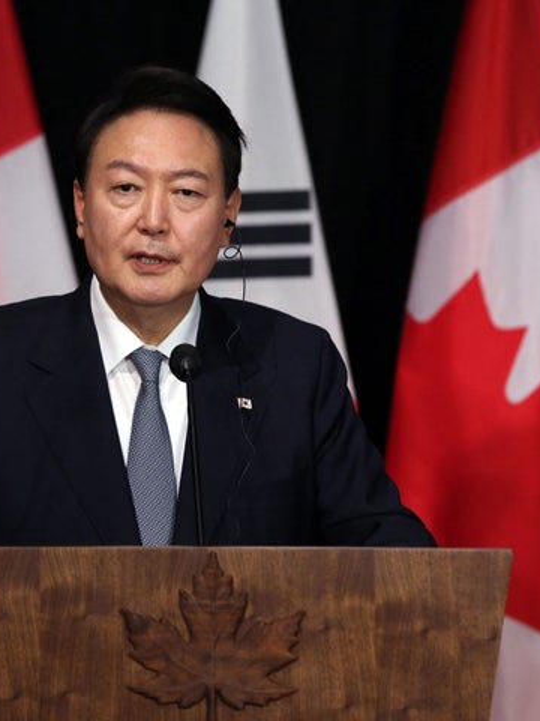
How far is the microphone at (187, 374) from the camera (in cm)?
967.9
